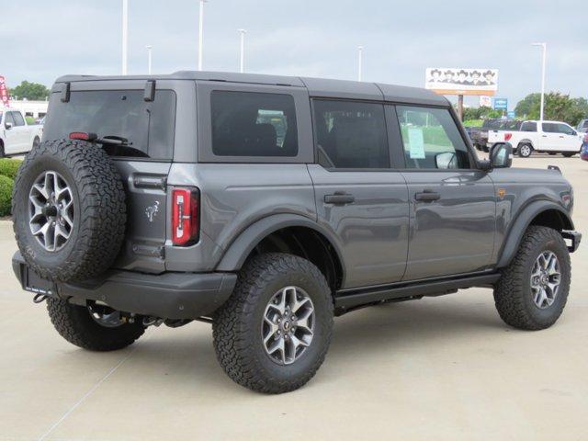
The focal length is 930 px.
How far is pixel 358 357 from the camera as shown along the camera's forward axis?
6402mm

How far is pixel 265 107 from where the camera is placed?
18.3ft

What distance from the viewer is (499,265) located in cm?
704

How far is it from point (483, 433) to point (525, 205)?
2807mm

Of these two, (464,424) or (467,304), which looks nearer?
(464,424)

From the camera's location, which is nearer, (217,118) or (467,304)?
(217,118)

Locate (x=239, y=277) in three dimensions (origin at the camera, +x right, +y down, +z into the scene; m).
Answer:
(-0.31, 0.33, 5.34)

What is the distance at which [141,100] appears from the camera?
536 centimetres

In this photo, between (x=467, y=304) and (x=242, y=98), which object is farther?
(x=467, y=304)

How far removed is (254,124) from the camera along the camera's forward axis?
18.0 ft

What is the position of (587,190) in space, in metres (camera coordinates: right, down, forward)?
(6.52, -0.66, 20.73)

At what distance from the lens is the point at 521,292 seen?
7.10 m

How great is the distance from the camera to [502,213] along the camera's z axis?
699 centimetres

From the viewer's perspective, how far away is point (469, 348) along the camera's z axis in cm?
673

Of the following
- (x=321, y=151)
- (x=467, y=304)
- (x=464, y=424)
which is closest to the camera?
(x=464, y=424)

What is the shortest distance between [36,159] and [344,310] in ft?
7.43

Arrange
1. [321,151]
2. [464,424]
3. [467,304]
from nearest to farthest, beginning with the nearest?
[464,424] < [321,151] < [467,304]

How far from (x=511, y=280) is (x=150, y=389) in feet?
9.85

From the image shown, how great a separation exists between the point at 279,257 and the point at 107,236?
3.43 feet

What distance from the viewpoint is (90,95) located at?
5.71 meters

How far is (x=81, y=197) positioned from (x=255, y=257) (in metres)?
1.10

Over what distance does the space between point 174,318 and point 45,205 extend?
968 mm

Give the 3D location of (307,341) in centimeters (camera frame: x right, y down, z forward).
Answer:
(8, 72, 559)
